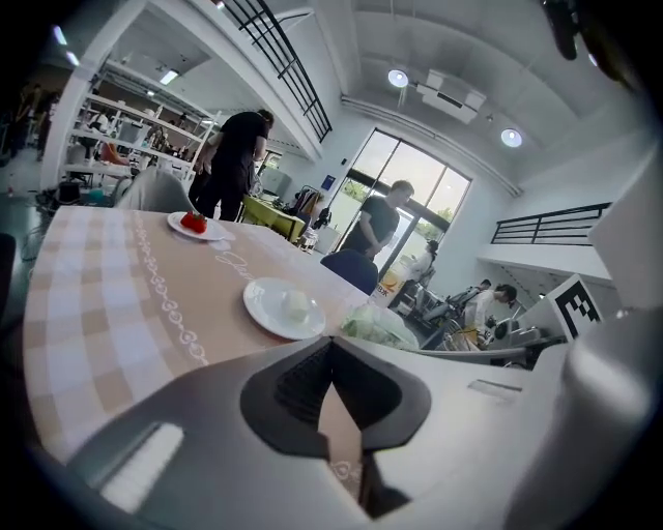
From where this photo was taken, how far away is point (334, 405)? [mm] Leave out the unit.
141

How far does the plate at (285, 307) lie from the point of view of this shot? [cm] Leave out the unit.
25.5

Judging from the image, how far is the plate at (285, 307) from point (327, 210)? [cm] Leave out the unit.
419.4

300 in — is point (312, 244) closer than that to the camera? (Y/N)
Y

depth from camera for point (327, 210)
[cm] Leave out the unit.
417.5

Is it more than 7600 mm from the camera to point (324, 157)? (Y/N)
N

